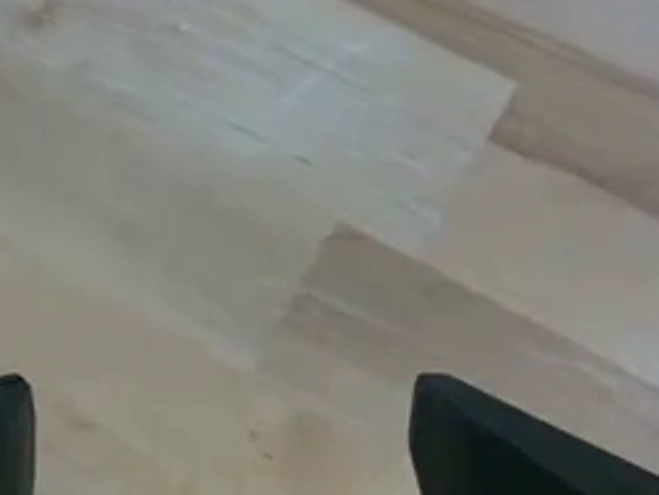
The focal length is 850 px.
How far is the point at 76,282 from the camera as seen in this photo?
20.6 centimetres

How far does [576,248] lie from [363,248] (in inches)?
1.77

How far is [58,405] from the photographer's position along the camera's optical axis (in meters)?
0.210

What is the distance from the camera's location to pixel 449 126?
7.65 inches

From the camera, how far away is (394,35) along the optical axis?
19.3 centimetres

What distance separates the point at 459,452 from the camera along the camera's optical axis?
0.095 m

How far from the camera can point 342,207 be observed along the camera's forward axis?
198mm

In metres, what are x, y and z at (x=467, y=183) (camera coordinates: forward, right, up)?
(0.195, 0.029, 0.014)

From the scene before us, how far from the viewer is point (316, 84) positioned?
196 mm

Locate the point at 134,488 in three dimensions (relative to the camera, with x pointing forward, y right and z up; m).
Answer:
(0.211, -0.050, -0.062)

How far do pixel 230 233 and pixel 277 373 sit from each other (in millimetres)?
36

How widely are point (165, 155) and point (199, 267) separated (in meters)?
0.028

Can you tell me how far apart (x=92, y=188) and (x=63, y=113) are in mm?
20

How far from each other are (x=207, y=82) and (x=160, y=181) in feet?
0.084

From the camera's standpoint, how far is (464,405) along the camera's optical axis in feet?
0.321

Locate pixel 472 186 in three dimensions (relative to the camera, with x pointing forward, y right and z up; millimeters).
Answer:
(196, 30, 13)

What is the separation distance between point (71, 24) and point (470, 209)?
102 millimetres

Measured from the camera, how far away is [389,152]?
196 mm
